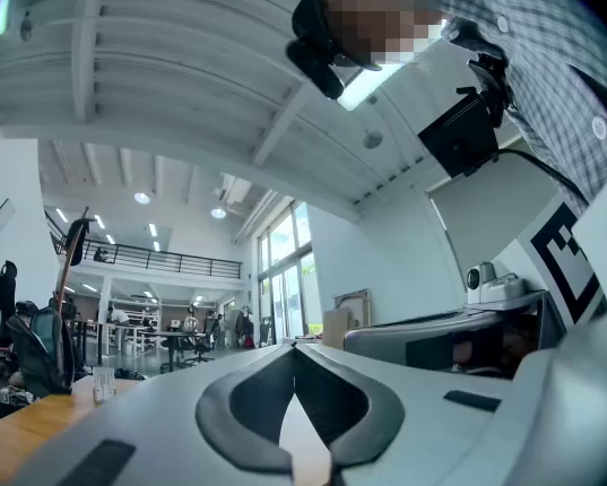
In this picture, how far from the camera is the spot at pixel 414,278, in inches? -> 83.7 inches from the camera.
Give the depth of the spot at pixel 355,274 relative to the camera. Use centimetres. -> About 287.9 centimetres.
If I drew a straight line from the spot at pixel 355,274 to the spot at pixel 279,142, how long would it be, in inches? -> Somewhere around 90.7 inches.
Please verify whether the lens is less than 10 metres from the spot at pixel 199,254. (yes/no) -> Yes.
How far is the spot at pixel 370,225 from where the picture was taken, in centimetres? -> I'd say 286.8 centimetres.
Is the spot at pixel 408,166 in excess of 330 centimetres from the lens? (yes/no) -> No.
